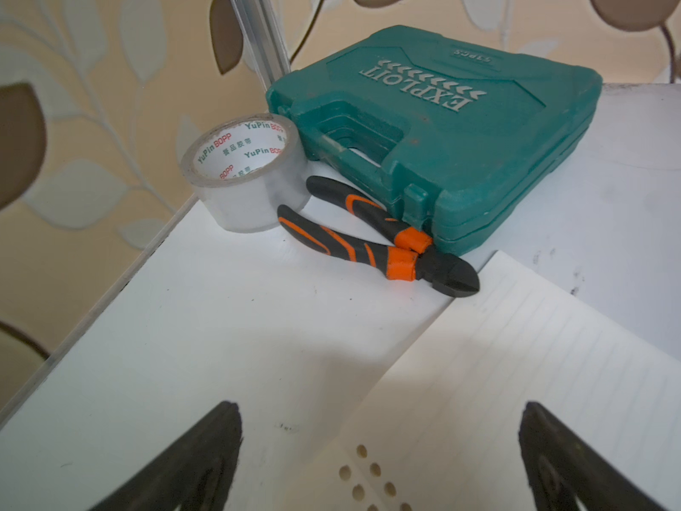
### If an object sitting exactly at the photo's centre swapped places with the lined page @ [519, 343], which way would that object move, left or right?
right

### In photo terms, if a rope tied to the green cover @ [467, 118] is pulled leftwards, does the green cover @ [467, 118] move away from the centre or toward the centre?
toward the centre

